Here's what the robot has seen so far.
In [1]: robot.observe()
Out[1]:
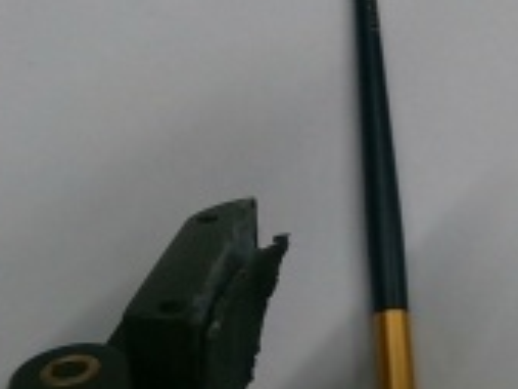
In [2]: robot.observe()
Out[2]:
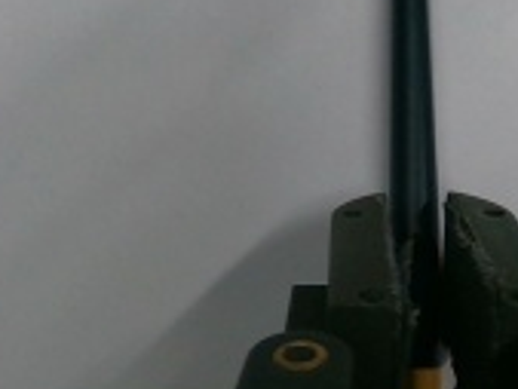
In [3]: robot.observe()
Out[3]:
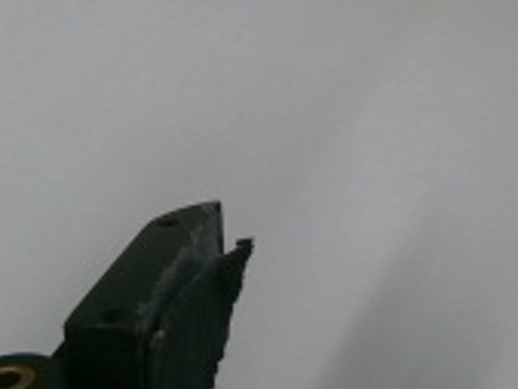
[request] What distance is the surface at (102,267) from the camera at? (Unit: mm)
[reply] 198
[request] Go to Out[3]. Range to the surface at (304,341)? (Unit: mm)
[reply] 182
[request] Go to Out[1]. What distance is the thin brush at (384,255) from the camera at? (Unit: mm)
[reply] 139
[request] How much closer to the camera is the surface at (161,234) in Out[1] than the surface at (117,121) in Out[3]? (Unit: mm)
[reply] 78
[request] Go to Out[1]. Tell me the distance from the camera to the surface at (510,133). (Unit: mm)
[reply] 158
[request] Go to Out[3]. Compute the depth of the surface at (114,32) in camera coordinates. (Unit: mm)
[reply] 247
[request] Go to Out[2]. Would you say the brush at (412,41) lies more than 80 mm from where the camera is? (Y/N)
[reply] Y
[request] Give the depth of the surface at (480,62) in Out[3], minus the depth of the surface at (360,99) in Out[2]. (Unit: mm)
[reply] 118
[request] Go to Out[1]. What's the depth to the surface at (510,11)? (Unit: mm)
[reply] 174
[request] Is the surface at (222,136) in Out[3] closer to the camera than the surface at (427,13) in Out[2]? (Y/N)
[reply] N
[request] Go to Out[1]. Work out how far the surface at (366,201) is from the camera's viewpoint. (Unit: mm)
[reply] 148
